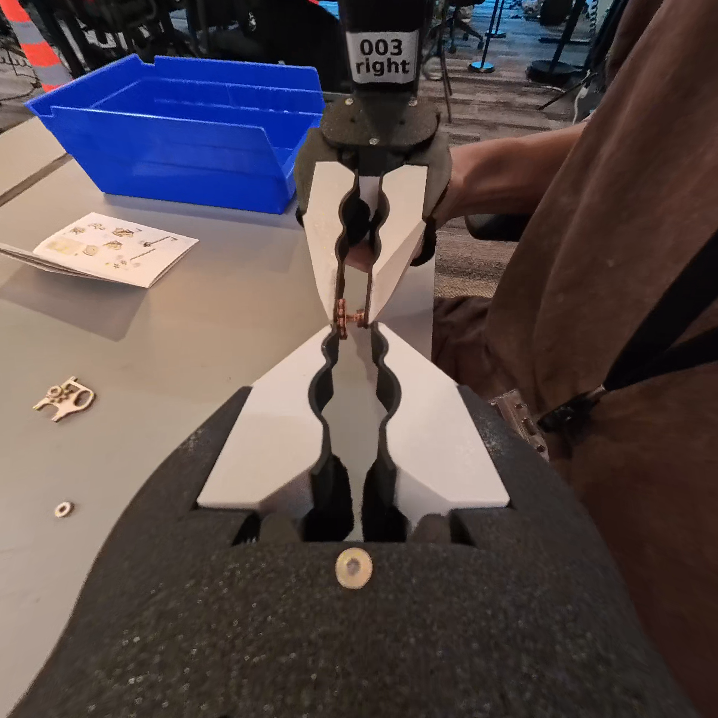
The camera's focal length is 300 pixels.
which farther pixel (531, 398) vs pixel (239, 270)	Pixel (239, 270)
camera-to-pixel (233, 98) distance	461 millimeters
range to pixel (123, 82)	432 millimeters
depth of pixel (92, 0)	1811 millimeters
